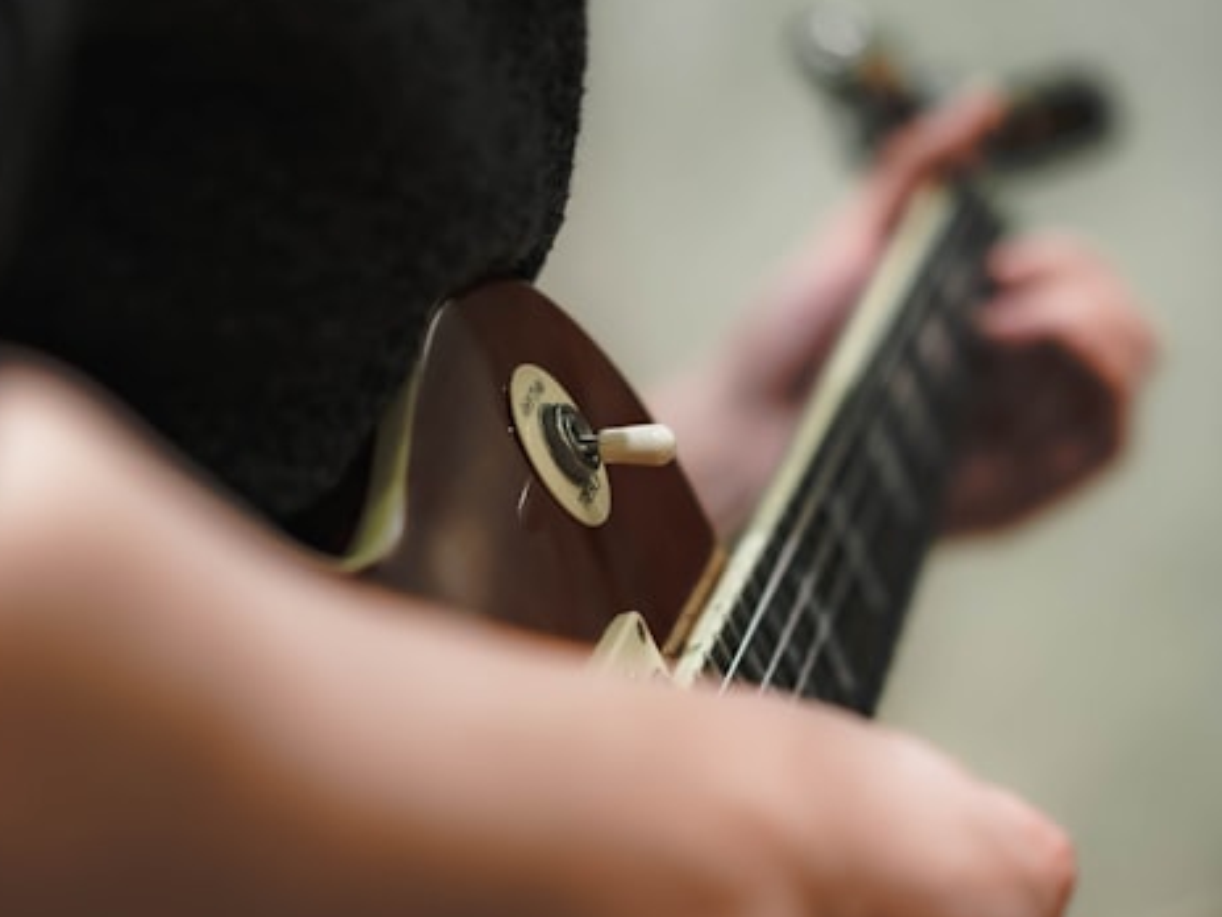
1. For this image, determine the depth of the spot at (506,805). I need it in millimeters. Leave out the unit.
463
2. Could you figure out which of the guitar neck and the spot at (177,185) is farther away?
guitar neck
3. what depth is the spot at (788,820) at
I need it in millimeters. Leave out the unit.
497
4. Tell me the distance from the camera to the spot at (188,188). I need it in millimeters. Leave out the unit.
503
